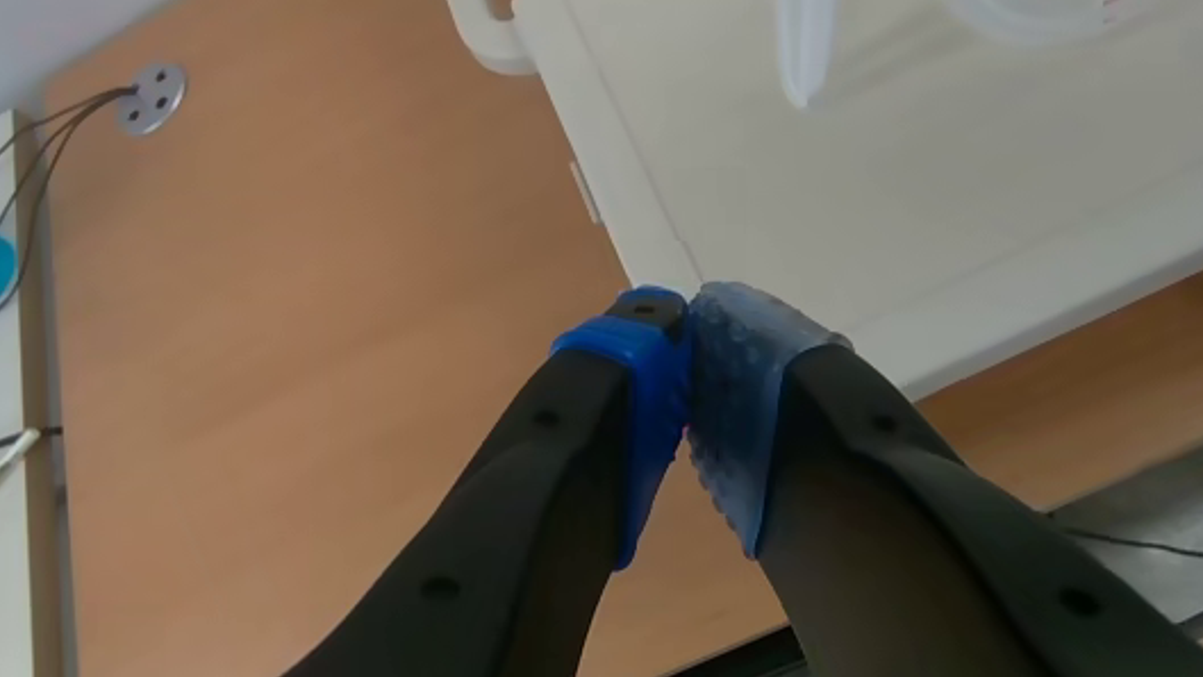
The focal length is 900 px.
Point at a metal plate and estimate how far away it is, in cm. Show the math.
Position in the image: (142, 112)
Edges: (121, 128), (181, 68)
Apparent size = √((181 - 121)² + (128 - 68)²) = 85 px
Real size ≈ 7.3 cm
Distance = focal length · real size / apparent size = 900 · 7.3 / 85 = 77.3 cm
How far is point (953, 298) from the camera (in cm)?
27.4
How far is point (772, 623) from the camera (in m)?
0.461
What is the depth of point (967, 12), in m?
0.295
